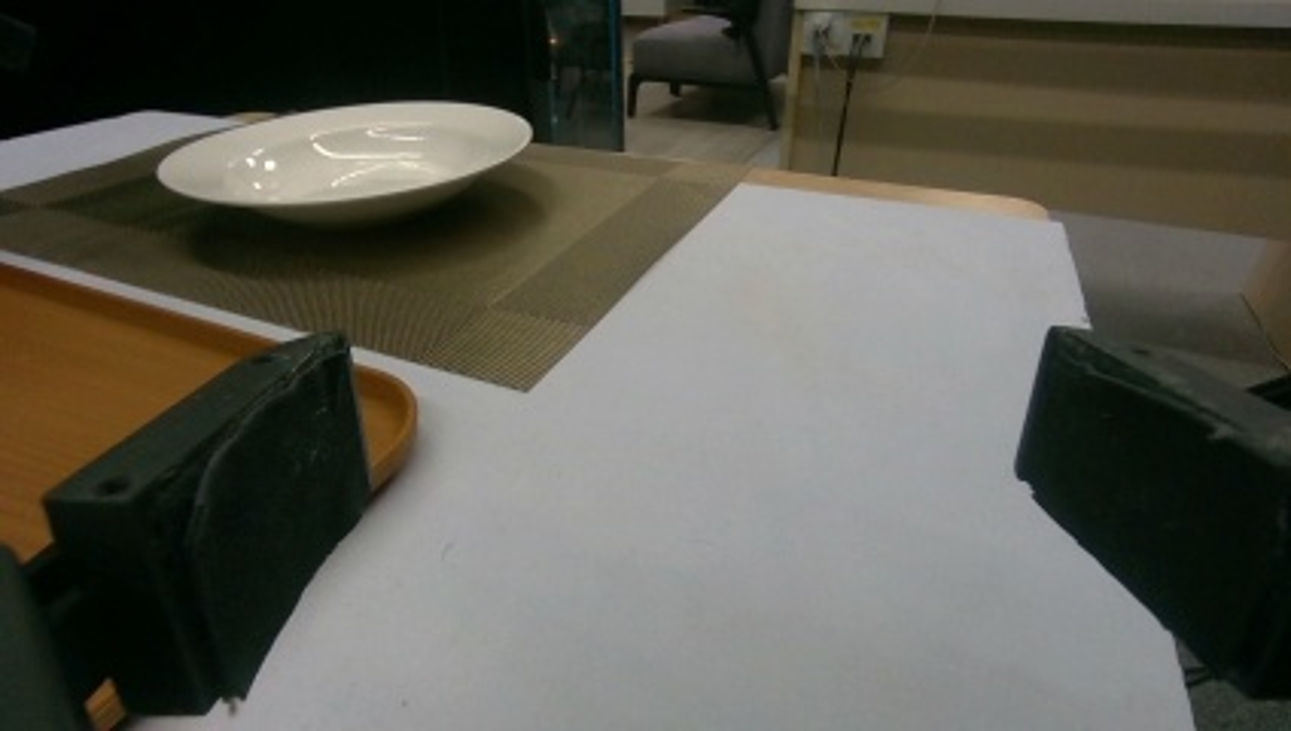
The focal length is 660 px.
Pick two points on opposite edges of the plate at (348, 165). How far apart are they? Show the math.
Real size ≈ 18.8 cm
Opposite edges: (166, 184), (521, 148)
Apparent size = √((521 - 166)² + (184 - 148)²) = 357 px
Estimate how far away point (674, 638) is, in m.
0.157
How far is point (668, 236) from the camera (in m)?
0.368
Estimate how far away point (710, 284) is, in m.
0.317
